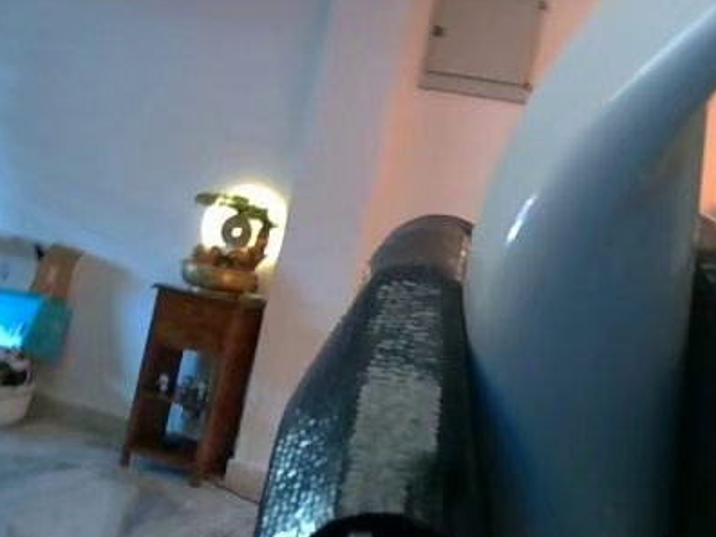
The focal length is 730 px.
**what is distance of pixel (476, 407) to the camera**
About 6.6 cm.

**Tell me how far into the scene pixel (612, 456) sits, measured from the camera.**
About 6.5 cm.

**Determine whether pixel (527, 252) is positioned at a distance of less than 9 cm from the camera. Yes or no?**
Yes.

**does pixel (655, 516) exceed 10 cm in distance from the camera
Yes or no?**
No.

